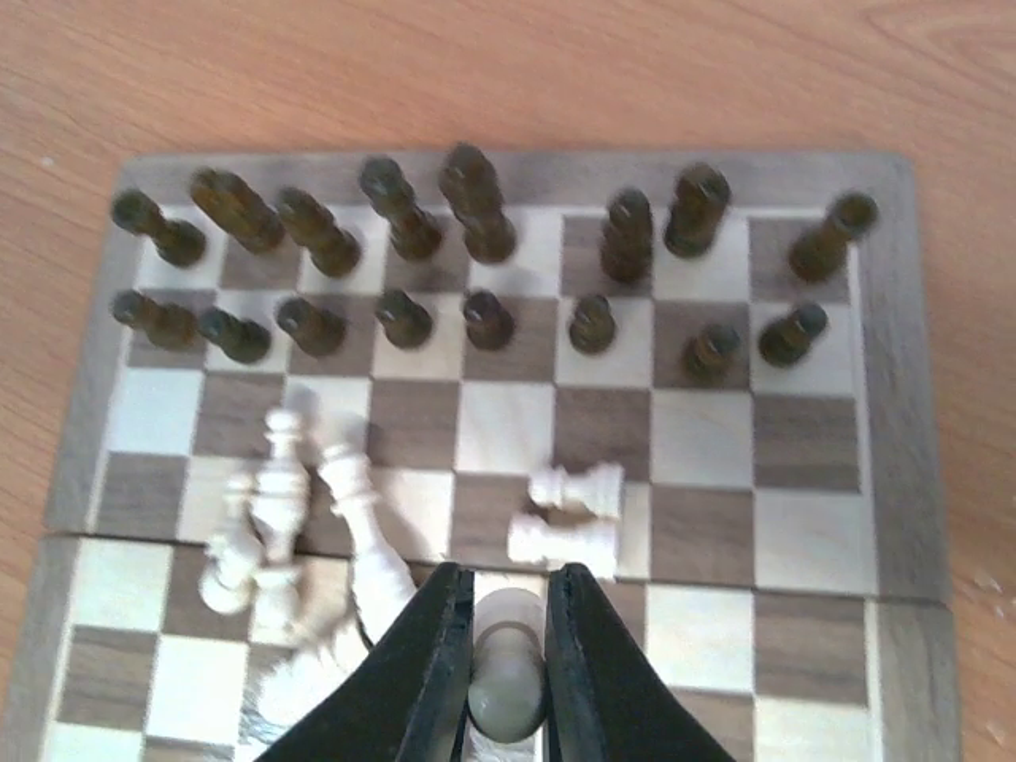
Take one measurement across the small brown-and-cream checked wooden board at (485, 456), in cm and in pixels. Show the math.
Physical size ≈ 28.6 cm
Opposite edges: (59, 456), (935, 456)
Size in the image = 935 − 59 = 876 px
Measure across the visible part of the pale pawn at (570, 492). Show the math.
Physical size ≈ 2.8 cm
Opposite edges: (529, 492), (623, 492)
Size in the image = 623 − 529 = 94 px
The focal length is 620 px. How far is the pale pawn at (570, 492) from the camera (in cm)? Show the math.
Distance = focal length × physical size ÷ size in the image = 620 × 2.8 ÷ 94 = 18.5 cm
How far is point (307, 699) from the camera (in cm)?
17.6
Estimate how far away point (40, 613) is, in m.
0.20
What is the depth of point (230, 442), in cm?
20.9
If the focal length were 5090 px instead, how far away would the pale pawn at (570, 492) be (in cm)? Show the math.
Distance = focal length × physical size ÷ size in the image = 5090 × 2.8 ÷ 94 = 151.6 cm
